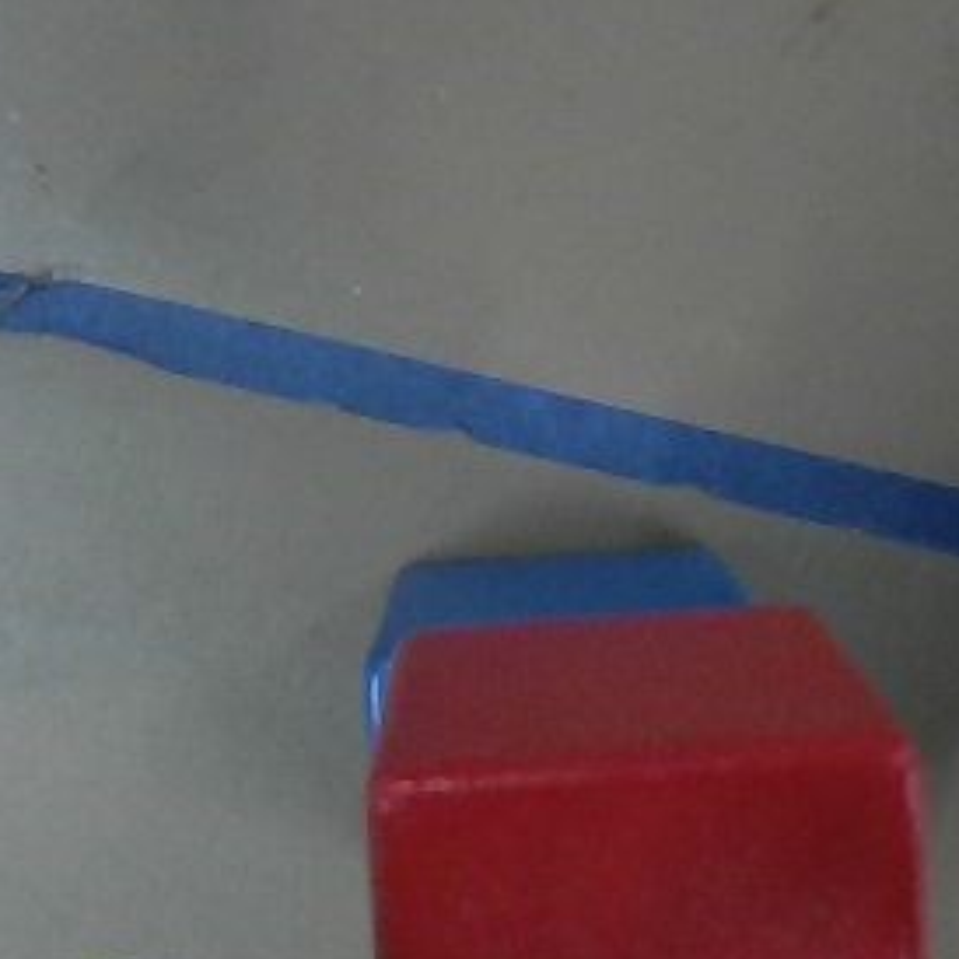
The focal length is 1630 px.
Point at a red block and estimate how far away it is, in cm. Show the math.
Location: (649, 932)
Edges: (379, 944), (918, 927)
Size in pixels = sqrt((918 - 379)^2 + (944 - 927)^2) = 539 px
Physical size: about 4.7 cm
Depth = focal length * physical size / size in pixels = 1630 * 4.7 / 539 = 14.2 cm
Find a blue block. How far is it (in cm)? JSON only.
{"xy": [617, 582], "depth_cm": 22.1}
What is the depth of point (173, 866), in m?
0.24
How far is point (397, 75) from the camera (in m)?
0.23
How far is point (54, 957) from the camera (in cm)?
24.5
